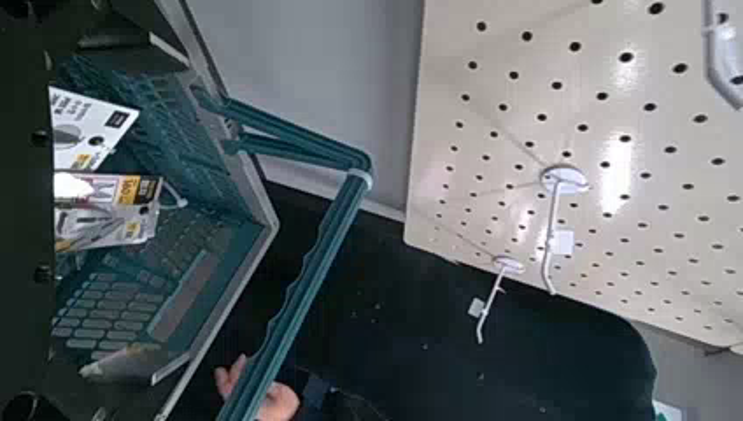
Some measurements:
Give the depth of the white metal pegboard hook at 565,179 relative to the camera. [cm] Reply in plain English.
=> From where the picture was taken, the white metal pegboard hook at 565,179 is about 31.5 cm away.
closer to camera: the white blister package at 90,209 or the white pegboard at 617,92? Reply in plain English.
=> Between the white blister package at 90,209 and the white pegboard at 617,92, the one more in the foreground is the white pegboard.
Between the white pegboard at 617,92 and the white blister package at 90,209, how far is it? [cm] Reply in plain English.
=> The estimated distance from the white pegboard at 617,92 to the white blister package at 90,209 is 39.8 cm.
